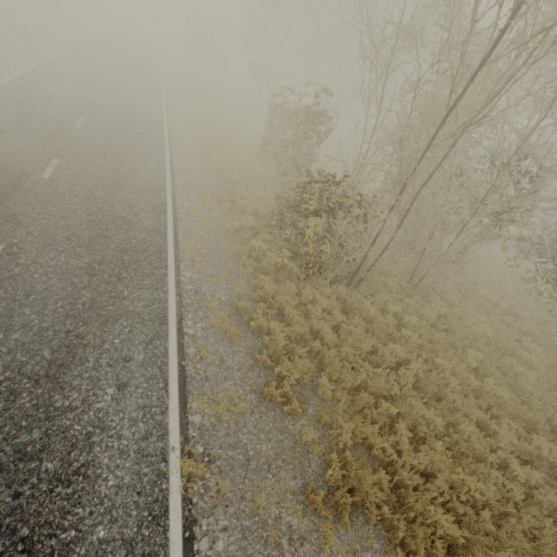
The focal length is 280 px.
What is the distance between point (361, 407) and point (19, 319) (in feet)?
24.2

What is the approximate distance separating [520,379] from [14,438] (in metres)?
12.3

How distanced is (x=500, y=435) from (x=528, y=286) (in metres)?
12.8

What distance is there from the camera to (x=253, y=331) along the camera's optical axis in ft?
23.7

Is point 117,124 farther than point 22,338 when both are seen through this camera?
Yes

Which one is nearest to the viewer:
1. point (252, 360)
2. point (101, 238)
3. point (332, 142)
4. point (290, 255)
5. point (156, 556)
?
point (156, 556)

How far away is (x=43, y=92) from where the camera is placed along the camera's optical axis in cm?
1377

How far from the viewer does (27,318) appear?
5277mm

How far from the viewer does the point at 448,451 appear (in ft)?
21.3

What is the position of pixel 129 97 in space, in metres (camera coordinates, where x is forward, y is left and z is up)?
(17.69, 9.48, 11.47)

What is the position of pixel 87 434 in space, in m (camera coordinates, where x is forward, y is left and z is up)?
(4.30, 2.95, -2.41)

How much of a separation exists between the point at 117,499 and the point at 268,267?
6.49 meters

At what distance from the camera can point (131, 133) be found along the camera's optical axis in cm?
1360

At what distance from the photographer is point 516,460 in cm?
659

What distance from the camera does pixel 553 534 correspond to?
5.74m

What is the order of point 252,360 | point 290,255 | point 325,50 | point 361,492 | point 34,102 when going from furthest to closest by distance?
point 325,50 > point 34,102 > point 290,255 > point 252,360 > point 361,492

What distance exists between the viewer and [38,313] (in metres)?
5.41

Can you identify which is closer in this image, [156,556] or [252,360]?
[156,556]

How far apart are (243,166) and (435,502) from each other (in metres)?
14.8

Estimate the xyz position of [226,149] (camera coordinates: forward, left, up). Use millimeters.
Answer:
(16281, 3027, 7556)

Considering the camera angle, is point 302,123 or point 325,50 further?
point 325,50

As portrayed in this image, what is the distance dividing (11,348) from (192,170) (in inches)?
421

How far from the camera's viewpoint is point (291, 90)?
14.4 metres
